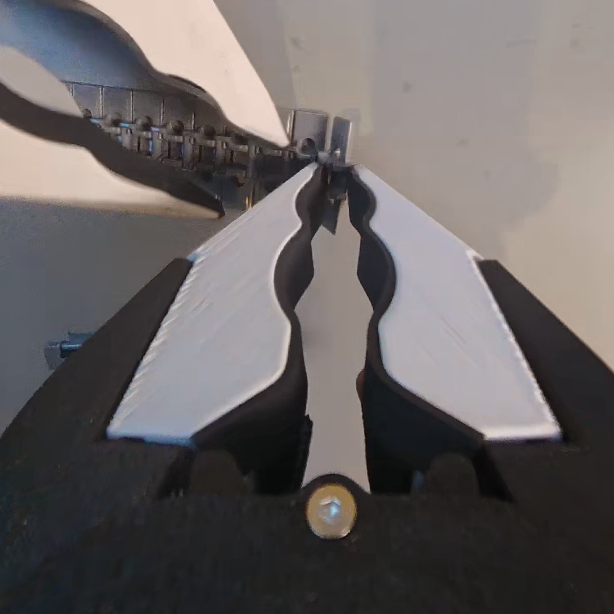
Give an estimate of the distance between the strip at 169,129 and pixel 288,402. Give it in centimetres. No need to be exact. That's roughly 12 cm.
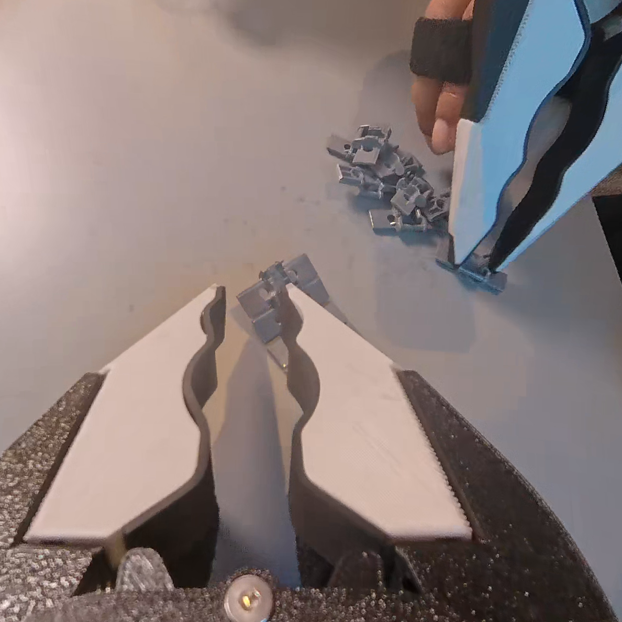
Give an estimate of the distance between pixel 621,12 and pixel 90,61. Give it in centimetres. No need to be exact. That's roughly 23 cm.
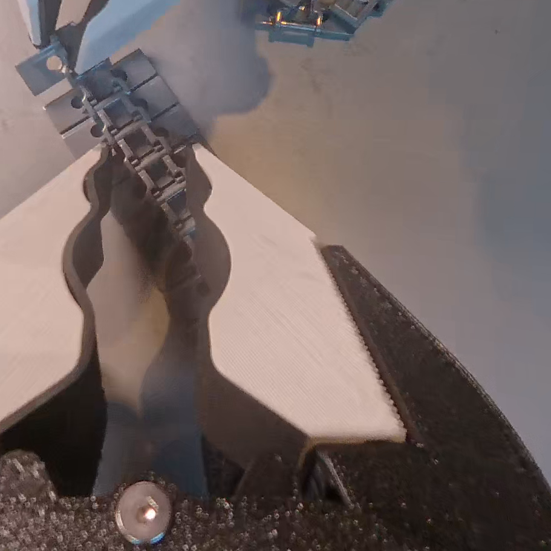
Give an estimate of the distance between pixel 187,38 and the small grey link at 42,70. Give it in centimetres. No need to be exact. That's roughly 5 cm.
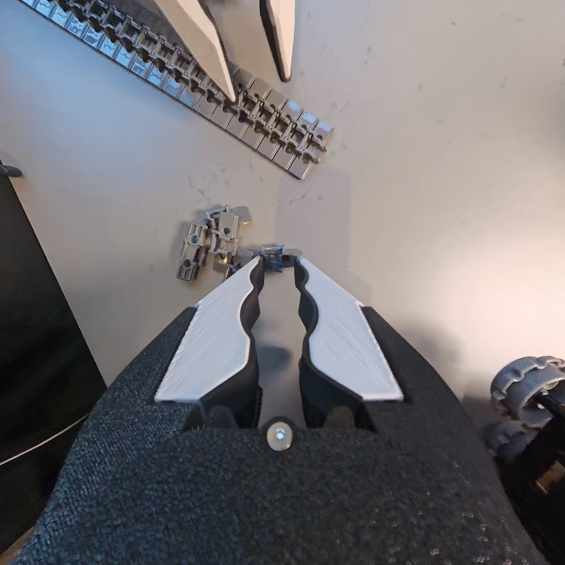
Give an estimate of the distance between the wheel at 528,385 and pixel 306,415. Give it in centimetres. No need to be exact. That's roughly 12 cm.
